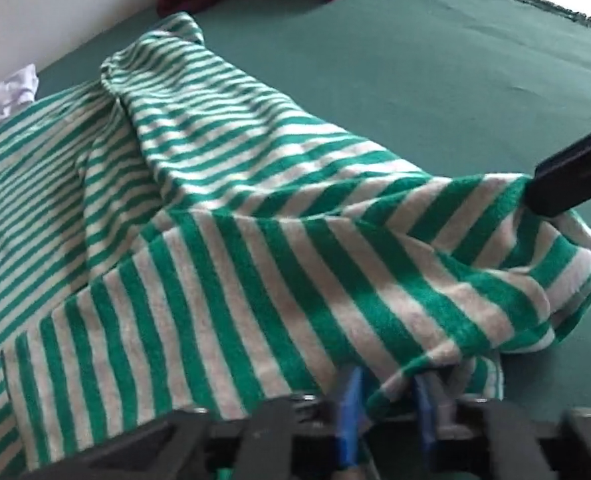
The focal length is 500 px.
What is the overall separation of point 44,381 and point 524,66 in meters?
0.375

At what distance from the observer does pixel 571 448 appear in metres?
0.075

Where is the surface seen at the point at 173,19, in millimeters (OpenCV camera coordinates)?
(-147, -245, 513)

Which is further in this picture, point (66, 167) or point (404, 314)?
point (66, 167)

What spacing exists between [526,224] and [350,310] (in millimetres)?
76

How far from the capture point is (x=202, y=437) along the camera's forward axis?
3.43 inches

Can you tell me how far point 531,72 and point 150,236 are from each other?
28.7 cm

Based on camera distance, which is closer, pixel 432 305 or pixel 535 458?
pixel 535 458

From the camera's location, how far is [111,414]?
198 millimetres

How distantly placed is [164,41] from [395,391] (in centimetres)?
44.2

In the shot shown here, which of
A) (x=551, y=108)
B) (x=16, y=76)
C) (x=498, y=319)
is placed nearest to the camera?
(x=498, y=319)

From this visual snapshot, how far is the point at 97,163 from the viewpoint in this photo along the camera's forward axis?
1.144 feet

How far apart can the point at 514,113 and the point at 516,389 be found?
19.4 centimetres

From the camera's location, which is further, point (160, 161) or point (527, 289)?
point (160, 161)

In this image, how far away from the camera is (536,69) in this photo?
12.88 inches

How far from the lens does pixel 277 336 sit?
19.1 centimetres

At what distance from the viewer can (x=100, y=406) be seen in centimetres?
20.2

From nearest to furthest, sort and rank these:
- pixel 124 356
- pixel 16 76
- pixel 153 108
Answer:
pixel 124 356 → pixel 153 108 → pixel 16 76

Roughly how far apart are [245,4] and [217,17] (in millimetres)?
40

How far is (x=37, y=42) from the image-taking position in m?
0.632

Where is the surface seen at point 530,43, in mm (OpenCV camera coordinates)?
(187, -167, 357)

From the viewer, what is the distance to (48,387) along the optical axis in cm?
21.0

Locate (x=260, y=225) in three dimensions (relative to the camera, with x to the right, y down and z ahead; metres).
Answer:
(-0.016, -0.007, 0.219)
